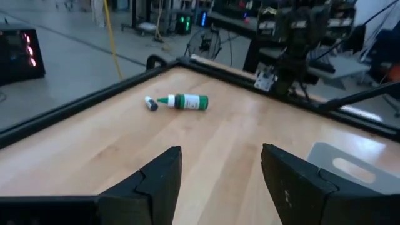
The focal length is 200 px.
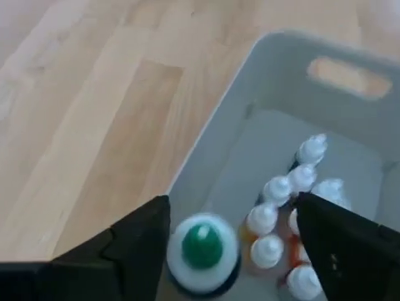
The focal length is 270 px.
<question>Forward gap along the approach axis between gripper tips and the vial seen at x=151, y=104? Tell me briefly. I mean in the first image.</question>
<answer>Around 34.5 centimetres forward.</answer>
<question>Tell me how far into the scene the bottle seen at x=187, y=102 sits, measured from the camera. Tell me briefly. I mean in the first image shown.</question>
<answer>It's 47.9 centimetres away.</answer>
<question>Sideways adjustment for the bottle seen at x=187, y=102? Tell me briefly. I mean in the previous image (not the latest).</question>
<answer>4.6 centimetres to the left, roughly.</answer>
